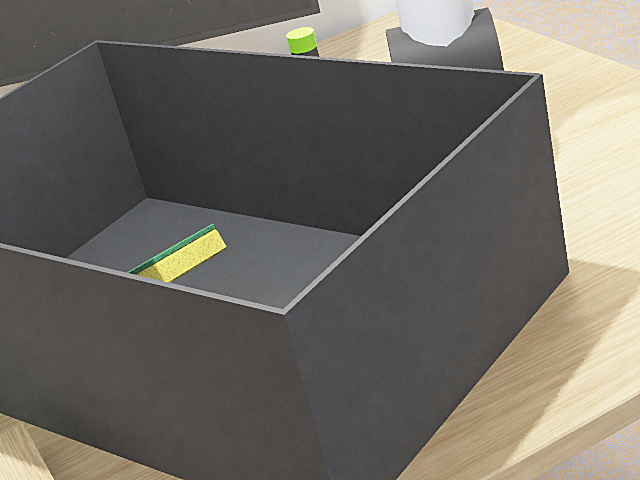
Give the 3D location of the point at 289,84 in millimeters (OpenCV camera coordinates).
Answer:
(-33, -167, 1325)

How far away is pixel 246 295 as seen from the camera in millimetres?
1329

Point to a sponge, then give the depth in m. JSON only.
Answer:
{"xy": [182, 256], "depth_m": 1.225}

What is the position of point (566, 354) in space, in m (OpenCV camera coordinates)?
(0.225, 0.105, 1.127)

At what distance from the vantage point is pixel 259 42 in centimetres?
190.5

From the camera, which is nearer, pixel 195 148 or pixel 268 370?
pixel 268 370

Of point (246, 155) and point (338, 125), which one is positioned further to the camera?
point (246, 155)

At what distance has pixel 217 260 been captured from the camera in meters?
1.41

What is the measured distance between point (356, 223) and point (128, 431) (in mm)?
396

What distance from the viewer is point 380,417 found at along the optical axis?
99.8 cm

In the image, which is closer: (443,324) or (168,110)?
(443,324)

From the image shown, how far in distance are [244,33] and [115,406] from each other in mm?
921

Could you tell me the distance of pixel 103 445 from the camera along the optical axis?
3.764 feet

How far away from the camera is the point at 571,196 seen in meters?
1.37

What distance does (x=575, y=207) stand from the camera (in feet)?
4.41

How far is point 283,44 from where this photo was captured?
1.93 m

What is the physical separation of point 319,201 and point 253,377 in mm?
481

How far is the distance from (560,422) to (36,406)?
49.7 cm
